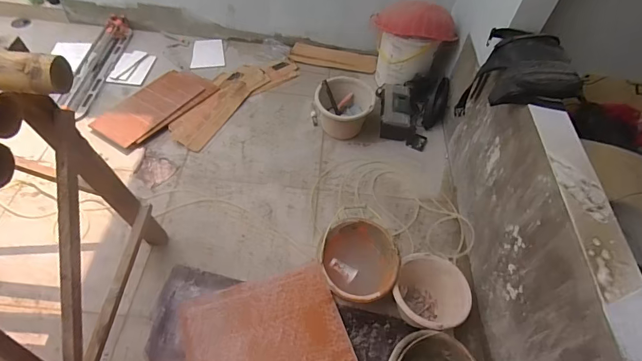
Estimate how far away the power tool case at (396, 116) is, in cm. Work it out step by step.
Opposite edges: (394, 84), (398, 140)
True size: about 27.5 cm
Size in pixels = sqrt((398 - 394)^2 + (140 - 84)^2) = 56 px
Focal length: about 390 px
Depth = focal length * true size / size in pixels = 390 * 27.5 / 56 = 191.5 cm
